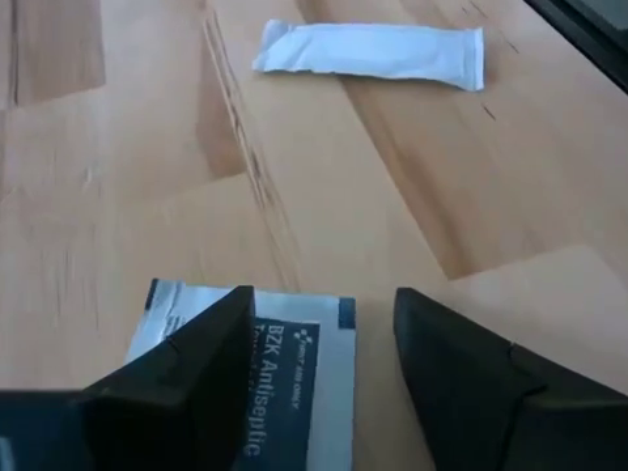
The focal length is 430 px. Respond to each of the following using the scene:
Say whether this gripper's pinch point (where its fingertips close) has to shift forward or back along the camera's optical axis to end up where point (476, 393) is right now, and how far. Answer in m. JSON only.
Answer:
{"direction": "back", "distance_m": 0.040}

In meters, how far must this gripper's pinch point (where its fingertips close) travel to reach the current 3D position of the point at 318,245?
0.03

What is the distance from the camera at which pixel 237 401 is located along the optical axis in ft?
0.28

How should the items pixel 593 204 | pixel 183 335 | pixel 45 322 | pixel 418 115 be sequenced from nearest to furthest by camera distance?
1. pixel 183 335
2. pixel 45 322
3. pixel 593 204
4. pixel 418 115

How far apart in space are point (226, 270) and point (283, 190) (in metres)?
0.04

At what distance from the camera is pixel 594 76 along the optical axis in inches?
7.01

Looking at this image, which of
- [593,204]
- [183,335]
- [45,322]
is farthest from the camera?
[593,204]

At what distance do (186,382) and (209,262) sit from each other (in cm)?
7.2

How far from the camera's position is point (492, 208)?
0.14 m

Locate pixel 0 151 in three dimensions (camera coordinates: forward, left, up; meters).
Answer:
(0.159, 0.123, 0.033)

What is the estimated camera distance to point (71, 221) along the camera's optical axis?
5.48 inches

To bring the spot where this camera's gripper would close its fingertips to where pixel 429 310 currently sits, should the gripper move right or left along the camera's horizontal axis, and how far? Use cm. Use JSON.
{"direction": "right", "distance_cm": 2.0}

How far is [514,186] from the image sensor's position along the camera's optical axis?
0.482 feet

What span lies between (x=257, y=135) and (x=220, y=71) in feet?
0.15

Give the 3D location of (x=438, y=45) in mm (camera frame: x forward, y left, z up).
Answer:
(187, -54, 83)

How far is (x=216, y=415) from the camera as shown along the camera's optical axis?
0.07 meters

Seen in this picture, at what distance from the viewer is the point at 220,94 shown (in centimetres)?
17.7

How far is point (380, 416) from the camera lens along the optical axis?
10.3cm

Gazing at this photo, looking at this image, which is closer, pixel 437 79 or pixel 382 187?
pixel 382 187

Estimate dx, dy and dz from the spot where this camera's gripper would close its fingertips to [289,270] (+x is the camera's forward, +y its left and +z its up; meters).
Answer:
(0.017, 0.012, 0.010)

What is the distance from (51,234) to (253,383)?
3.44 inches

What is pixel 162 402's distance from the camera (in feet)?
0.17

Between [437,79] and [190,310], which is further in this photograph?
[437,79]

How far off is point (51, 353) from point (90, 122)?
0.320 ft

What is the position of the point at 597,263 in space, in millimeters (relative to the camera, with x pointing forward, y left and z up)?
(129, -84, -8)

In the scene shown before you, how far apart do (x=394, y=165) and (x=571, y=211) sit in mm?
59
